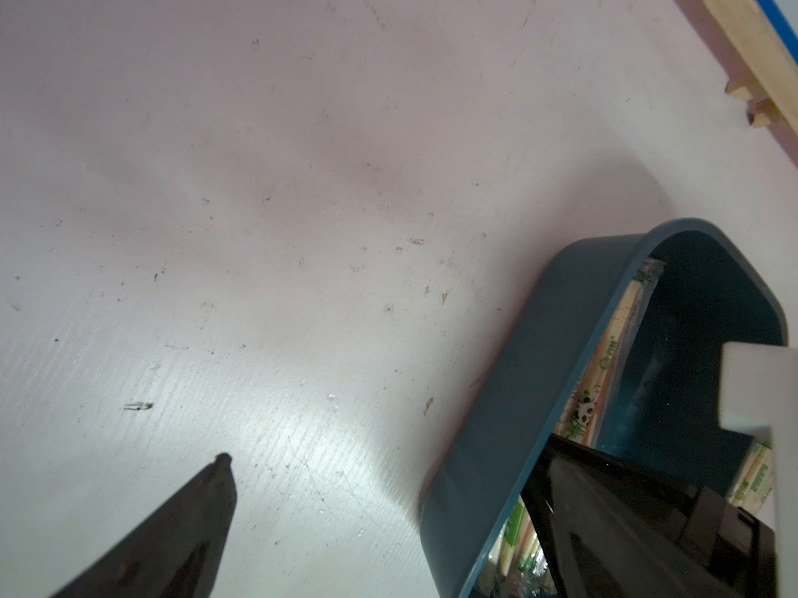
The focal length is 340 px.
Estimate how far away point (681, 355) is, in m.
0.255
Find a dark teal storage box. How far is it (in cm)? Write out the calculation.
Pixel: (713, 304)
Edge pixels: (494, 367), (726, 490)
Apparent size = √((726 − 494)² + (490 − 367)²) = 263 px
Actual size ≈ 17.0 cm
Distance from the camera = focal length × actual size ÷ apparent size = 340 × 17.0 ÷ 263 = 22.0 cm
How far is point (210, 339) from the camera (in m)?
0.159
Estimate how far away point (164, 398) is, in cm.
15.7
